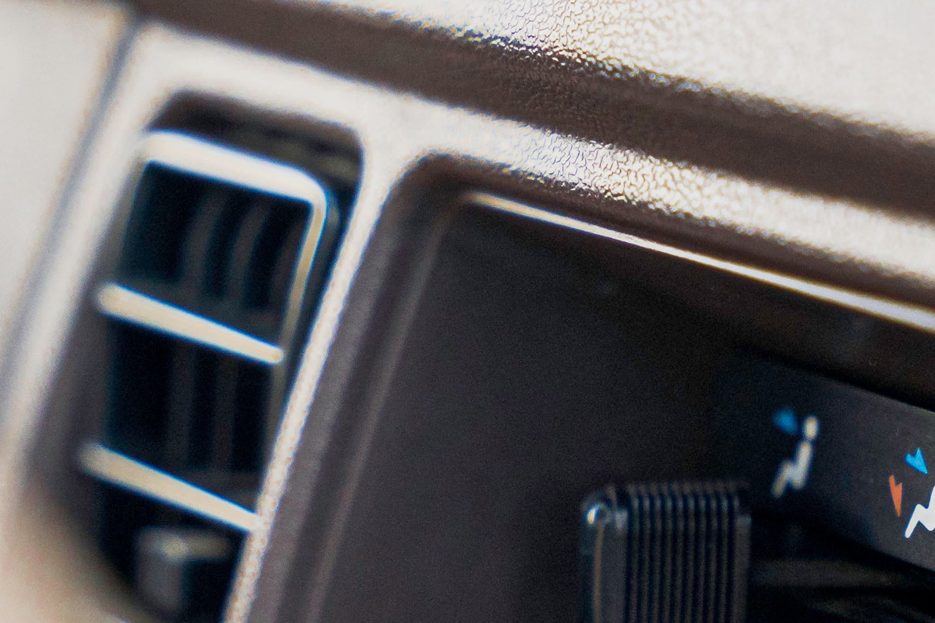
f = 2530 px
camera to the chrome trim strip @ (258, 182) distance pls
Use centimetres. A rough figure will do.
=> 32 centimetres.
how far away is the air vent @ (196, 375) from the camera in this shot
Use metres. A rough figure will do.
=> 0.34 metres.
